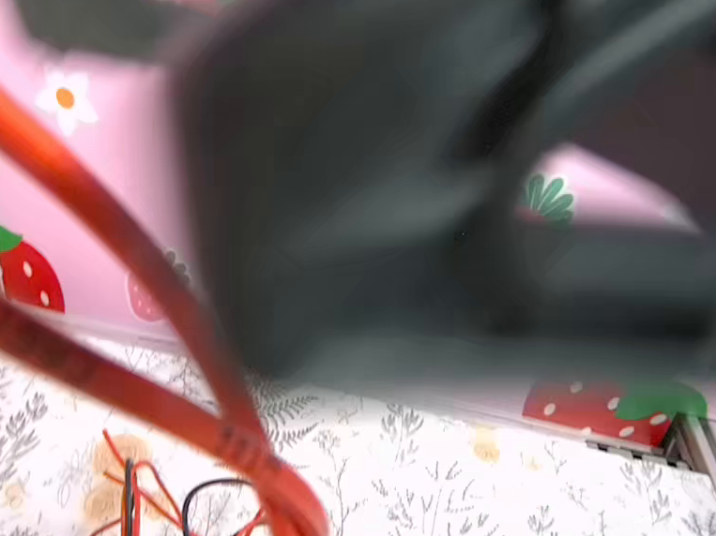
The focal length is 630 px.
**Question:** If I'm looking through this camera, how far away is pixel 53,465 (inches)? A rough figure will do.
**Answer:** 19

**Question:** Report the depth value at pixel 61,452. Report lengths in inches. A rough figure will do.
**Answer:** 19

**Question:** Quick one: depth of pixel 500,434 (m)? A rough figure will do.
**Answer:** 0.57

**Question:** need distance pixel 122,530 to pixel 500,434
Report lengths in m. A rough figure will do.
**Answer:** 0.32

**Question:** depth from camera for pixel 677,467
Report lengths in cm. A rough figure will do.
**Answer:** 59

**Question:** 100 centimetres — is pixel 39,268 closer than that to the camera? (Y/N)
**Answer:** Y

